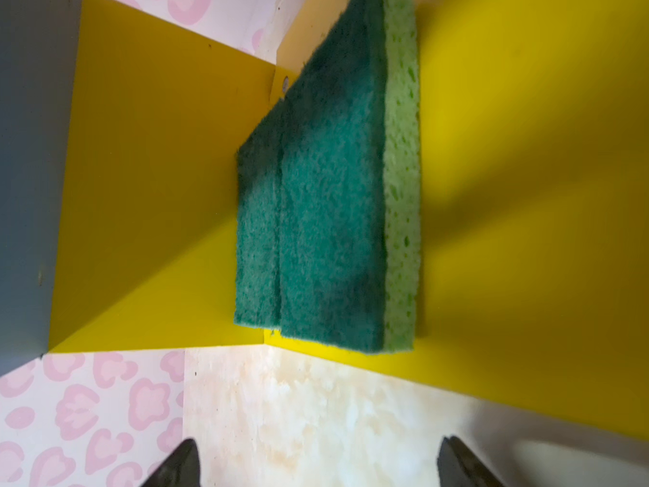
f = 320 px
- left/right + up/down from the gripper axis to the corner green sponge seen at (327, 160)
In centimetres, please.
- Shift 0.6 cm right and 6.7 cm up.
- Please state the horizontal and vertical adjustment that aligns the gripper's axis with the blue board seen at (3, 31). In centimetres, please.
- Go 9.0 cm left and 10.4 cm up.
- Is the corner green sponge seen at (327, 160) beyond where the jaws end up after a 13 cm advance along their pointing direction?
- no
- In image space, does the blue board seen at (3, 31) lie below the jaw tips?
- No.
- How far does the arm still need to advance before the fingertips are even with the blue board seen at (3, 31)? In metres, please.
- Around 0.053 m to go.
